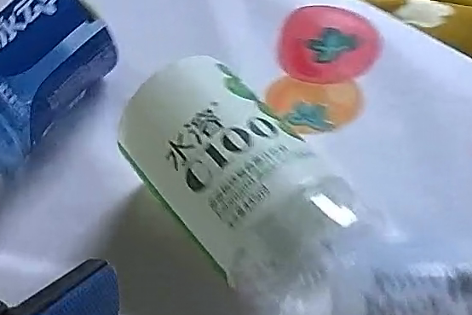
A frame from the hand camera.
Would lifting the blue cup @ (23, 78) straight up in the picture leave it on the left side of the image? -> Yes
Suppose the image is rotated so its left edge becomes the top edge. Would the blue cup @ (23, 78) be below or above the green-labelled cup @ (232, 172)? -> Above
